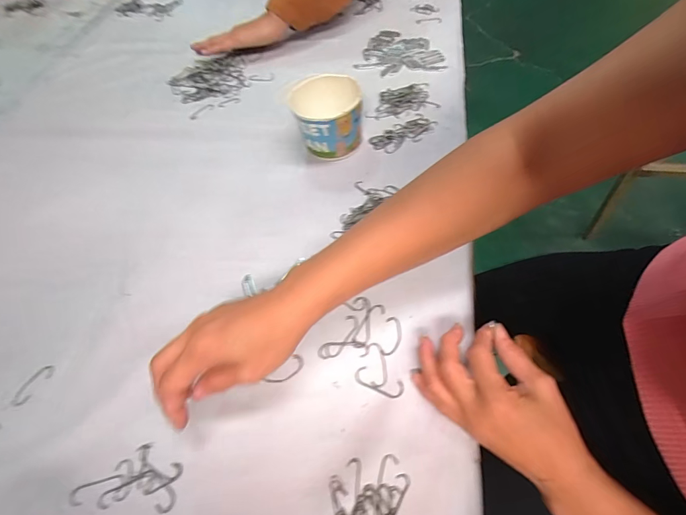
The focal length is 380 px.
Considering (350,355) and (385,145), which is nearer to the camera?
(350,355)

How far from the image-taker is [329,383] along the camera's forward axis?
0.354 m

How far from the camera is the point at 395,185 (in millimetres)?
479

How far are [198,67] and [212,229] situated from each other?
0.375m

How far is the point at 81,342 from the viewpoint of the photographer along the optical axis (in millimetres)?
416

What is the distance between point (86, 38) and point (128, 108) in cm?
31.9

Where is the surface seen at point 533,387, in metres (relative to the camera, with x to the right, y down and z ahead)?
(0.145, 0.098, 0.279)

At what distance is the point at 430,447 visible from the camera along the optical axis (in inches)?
12.12

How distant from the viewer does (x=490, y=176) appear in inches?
11.14

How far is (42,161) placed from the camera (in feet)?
1.972

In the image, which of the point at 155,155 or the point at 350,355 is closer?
the point at 350,355

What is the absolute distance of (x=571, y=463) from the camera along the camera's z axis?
0.840ft

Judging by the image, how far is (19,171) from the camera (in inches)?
23.10

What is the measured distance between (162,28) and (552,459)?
97.5cm

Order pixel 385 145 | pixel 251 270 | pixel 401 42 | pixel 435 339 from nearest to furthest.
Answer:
pixel 435 339 < pixel 251 270 < pixel 385 145 < pixel 401 42

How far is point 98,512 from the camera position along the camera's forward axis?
0.324 meters

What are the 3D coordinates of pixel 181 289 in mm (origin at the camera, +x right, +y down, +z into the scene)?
(-176, 35, 439)

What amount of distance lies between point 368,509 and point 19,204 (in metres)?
0.581

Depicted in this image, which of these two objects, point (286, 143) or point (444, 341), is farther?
point (286, 143)

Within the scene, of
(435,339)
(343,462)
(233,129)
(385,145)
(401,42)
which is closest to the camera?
(343,462)

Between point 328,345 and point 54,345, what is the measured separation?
284 mm

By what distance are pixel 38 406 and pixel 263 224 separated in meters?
0.275

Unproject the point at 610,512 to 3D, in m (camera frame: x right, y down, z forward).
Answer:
(0.177, 0.168, 0.240)
